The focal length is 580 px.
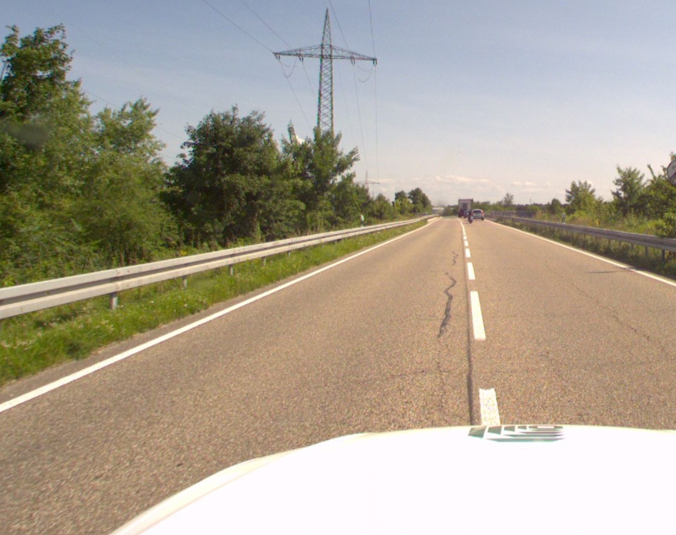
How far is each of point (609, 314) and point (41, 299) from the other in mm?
6839

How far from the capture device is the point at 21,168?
1577cm

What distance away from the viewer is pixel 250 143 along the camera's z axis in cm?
3143

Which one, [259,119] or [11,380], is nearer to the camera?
[11,380]

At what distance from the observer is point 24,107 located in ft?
52.1

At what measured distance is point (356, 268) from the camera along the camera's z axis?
15.9 meters

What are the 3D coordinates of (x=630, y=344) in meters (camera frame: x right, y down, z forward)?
(3.20, 0.88, 5.93)

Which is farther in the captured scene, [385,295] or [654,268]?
[654,268]

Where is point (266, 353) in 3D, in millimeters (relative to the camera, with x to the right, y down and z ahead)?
(-667, 877, 6781)

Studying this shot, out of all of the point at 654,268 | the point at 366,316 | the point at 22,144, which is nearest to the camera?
the point at 366,316

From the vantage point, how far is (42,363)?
6.80 meters

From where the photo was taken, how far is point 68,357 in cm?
713

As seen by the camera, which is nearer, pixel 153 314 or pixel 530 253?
pixel 153 314

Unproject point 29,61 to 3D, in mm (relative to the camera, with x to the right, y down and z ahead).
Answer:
(-6943, -4892, 15970)

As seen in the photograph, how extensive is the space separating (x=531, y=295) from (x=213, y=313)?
5011mm

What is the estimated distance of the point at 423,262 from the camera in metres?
17.0

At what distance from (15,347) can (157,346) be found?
125cm

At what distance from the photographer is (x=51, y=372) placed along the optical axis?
6631mm

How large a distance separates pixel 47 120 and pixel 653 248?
15.0m

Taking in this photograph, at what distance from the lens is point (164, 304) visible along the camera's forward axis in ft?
30.7

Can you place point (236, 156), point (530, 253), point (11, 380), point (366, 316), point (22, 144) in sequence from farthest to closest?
point (236, 156)
point (530, 253)
point (22, 144)
point (366, 316)
point (11, 380)

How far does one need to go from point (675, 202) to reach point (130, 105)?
102ft

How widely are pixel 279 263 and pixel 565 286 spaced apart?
6781mm
